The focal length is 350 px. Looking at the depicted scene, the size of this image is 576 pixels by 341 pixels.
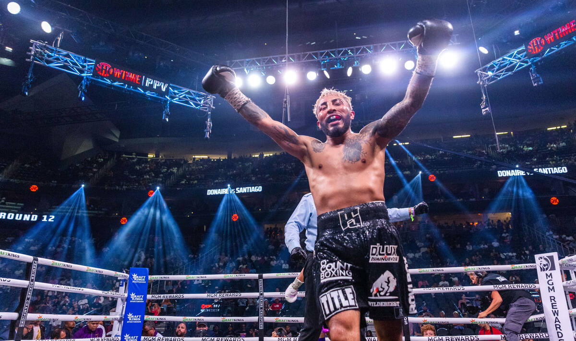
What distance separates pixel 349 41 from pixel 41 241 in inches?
609

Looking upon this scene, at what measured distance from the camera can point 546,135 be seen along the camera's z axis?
57.7ft

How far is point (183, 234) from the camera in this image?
18203 mm

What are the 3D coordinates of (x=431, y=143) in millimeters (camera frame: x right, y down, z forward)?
(7886, -1488, 19391)

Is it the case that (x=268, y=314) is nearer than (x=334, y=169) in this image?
No

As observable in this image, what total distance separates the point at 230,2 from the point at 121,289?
9.65m

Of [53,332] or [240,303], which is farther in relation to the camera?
[240,303]

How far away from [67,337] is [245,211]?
12.9 metres

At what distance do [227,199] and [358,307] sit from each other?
1719 centimetres

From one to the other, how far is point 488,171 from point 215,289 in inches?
522

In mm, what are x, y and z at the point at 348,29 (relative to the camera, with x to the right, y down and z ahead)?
(2175, -5087, 12766)

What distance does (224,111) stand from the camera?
20.0 m

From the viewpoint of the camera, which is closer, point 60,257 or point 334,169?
point 334,169

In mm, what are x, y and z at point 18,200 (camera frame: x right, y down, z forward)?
(-12546, 1399, 16484)

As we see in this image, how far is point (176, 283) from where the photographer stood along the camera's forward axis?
1280 cm

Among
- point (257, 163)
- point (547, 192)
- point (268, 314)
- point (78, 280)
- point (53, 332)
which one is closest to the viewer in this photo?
point (53, 332)

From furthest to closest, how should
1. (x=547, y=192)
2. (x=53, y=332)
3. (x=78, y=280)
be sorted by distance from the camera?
(x=547, y=192) → (x=78, y=280) → (x=53, y=332)

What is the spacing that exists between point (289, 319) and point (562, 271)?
9.69ft

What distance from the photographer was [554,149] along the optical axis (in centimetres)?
1598

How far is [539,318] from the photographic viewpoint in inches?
140

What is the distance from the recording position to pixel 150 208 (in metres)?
18.5

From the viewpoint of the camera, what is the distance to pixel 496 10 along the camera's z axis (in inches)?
392

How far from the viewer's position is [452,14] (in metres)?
10.8
